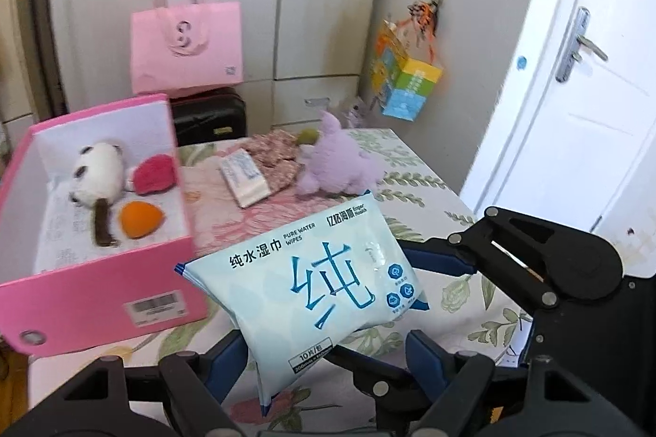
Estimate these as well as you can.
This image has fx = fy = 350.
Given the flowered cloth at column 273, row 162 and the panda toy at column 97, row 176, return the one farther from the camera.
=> The flowered cloth.
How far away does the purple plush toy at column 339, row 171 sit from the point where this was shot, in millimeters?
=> 425 millimeters.
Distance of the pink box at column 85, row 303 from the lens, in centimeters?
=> 23.1 centimeters.
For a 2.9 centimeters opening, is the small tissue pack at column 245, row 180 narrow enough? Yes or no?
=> No.
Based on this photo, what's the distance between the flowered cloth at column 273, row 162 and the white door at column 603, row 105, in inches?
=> 40.4 inches.
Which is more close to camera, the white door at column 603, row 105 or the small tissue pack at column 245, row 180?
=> The small tissue pack.
